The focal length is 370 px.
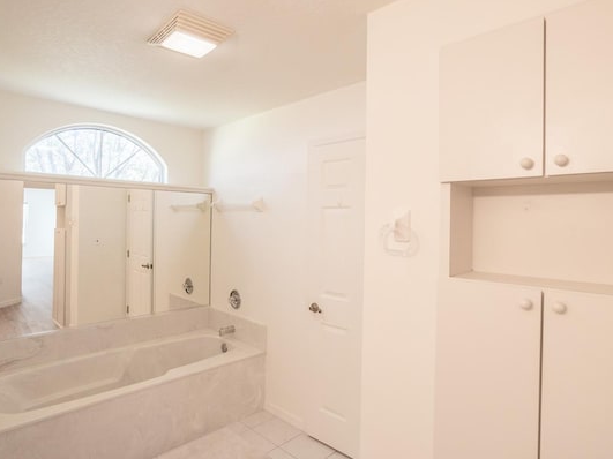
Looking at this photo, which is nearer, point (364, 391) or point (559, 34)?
point (559, 34)

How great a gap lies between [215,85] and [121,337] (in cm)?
224

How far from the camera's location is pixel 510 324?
1.13 meters

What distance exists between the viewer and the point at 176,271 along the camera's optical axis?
3.56 m

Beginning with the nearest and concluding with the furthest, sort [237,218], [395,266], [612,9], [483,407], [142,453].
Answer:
[612,9], [483,407], [395,266], [142,453], [237,218]

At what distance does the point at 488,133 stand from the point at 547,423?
0.90 metres

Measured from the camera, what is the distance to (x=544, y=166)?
1.06 m

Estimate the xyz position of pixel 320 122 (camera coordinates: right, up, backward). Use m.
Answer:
(0.11, 0.79, -2.70)

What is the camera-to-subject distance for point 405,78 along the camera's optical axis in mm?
1474

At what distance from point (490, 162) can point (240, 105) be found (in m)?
2.29

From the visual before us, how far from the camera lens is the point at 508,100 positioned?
3.69 ft

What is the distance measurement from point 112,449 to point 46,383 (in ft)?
2.90

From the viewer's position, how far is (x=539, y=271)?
1.24 meters

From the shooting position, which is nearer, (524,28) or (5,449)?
(524,28)

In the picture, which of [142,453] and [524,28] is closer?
[524,28]

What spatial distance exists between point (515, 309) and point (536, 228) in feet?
1.08

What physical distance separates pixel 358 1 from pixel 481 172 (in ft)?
3.01

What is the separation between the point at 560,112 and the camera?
1.03 metres

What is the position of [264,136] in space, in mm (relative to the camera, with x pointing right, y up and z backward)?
(-356, 806, -3174)

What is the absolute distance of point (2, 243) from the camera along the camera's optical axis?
8.65 feet

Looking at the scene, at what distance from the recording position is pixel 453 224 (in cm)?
130

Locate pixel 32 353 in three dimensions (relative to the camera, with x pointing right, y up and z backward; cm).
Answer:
(-200, -91, -276)

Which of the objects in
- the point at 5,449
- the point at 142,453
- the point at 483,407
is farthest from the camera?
the point at 142,453
